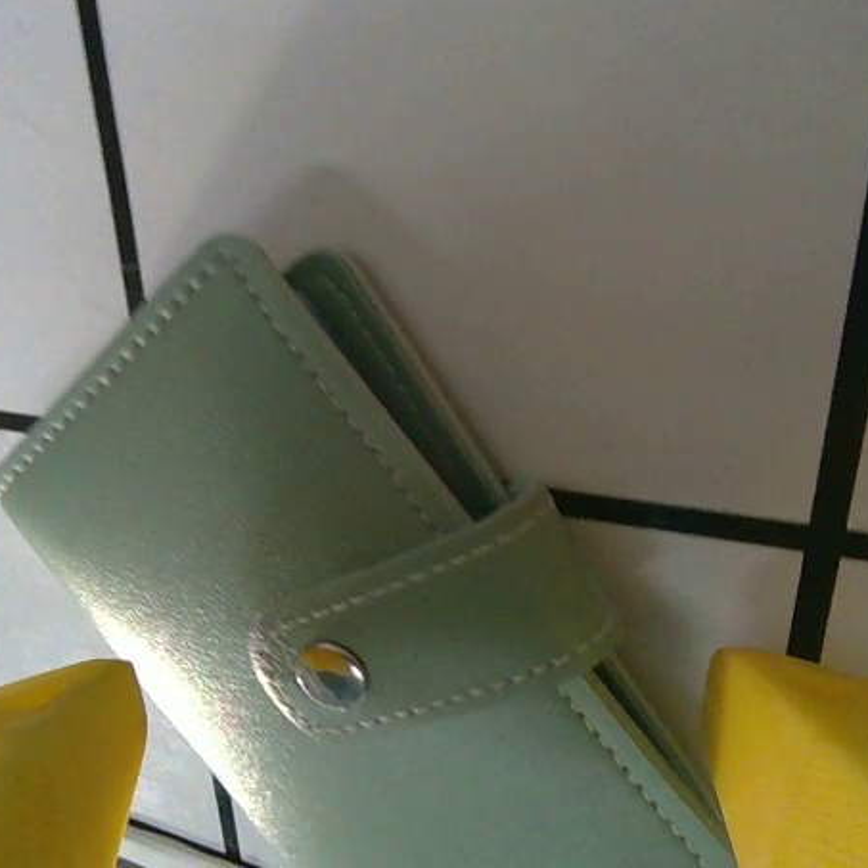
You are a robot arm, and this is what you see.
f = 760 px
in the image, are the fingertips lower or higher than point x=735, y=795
higher
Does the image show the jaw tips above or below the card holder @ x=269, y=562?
below
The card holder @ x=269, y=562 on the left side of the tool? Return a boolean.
true
